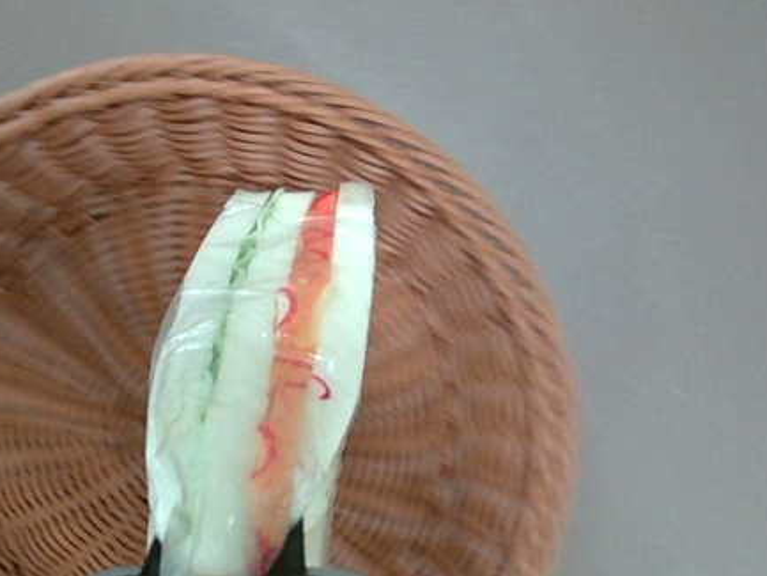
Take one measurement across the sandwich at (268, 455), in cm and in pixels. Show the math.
Real size ≈ 4.1 cm
Endpoints: (146, 439), (339, 465)
Size in pixels = √((339 - 146)² + (465 - 439)²) = 195 px
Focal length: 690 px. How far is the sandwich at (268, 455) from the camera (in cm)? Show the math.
Distance = focal length · real size / size in pixels = 690 · 4.1 / 195 = 14.5 cm
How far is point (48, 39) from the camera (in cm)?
29.4
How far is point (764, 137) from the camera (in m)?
0.294
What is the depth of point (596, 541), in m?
0.320
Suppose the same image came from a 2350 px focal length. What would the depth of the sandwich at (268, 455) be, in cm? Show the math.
Distance = focal length · real size / size in pixels = 2350 · 4.1 / 195 = 49.4 cm
